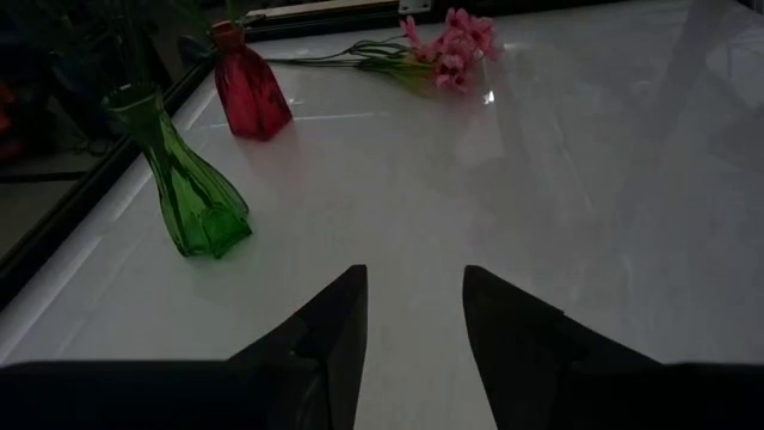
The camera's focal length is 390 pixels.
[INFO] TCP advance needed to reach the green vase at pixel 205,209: 17.7 centimetres
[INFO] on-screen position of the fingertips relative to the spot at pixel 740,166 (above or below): below
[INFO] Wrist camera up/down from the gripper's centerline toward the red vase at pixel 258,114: up
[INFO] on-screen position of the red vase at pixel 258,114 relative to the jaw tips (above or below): above
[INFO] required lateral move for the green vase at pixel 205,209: left
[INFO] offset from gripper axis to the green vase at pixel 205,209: 14.5 centimetres to the left, then 3.7 centimetres down
